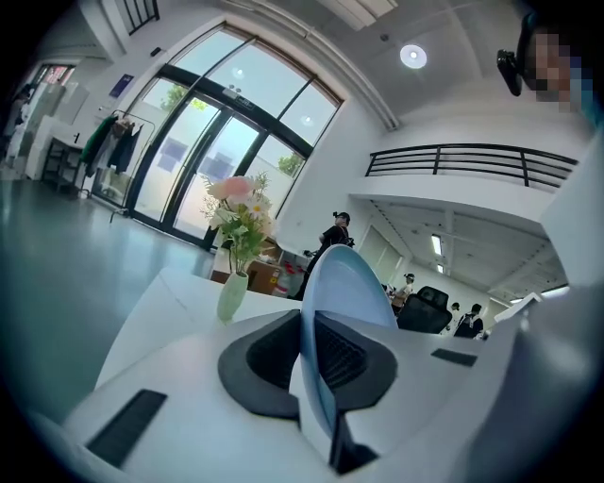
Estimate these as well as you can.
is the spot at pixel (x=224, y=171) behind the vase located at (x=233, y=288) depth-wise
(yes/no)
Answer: yes
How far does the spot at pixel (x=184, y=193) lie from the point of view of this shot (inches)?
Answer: Depth: 73 inches.
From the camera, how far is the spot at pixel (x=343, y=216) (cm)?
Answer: That's 201 centimeters.
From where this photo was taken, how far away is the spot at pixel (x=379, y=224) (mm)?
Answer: Roughly 3824 millimeters.
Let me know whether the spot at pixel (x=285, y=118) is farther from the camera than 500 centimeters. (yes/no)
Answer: no
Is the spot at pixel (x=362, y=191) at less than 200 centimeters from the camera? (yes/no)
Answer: no
